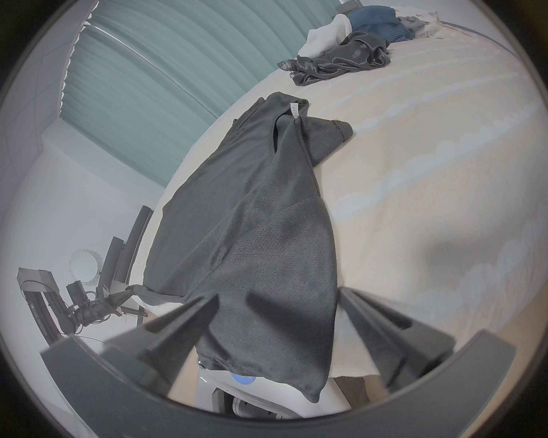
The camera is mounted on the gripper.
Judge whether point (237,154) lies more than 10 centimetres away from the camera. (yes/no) yes
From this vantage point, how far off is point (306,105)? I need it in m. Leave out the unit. 0.204
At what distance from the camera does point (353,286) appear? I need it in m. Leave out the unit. 0.075
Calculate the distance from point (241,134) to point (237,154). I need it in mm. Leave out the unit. 79
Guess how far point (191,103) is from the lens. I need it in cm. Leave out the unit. 120.8
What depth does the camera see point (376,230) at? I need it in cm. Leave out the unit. 7.9
